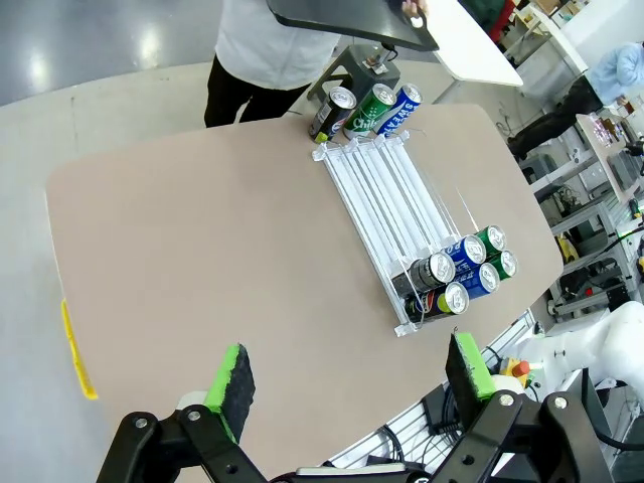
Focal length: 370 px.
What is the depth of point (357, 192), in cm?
68.9
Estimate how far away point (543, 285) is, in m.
0.869
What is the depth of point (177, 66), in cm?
171.0
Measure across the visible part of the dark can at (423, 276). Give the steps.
Actual size ≈ 5.3 cm
Edges: (417, 259), (429, 289)
Size in pixels = √((429 - 417)² + (289 - 259)²) = 32 px
